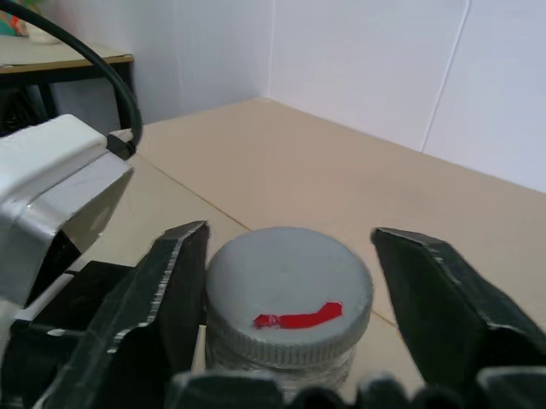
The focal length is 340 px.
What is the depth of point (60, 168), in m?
0.09
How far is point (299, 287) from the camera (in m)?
0.08
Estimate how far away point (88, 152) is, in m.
0.10
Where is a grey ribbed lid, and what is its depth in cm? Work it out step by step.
Location: (275, 270)
Endpoints: (206, 297), (372, 297)
Span in pixels = 372 - 206 = 166 px
True span: about 4.2 cm
Depth = focal length * true span / span in pixels = 340 * 4.2 / 166 = 8.6 cm
